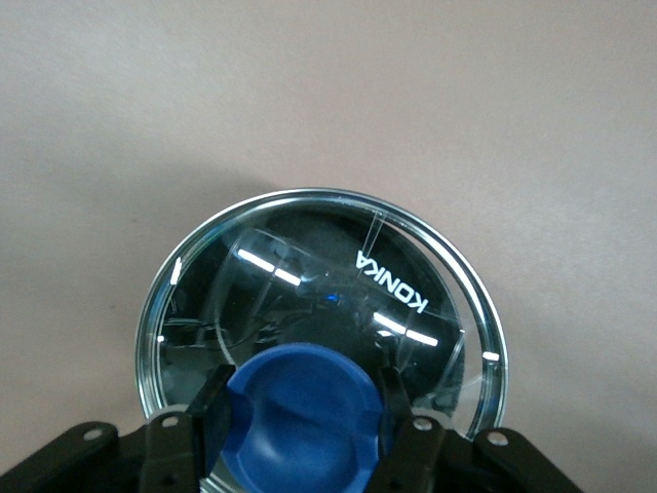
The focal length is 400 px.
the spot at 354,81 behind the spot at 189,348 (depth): 8 cm.
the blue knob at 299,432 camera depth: 15 cm.
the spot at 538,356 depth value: 29 cm.
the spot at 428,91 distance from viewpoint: 27 cm.
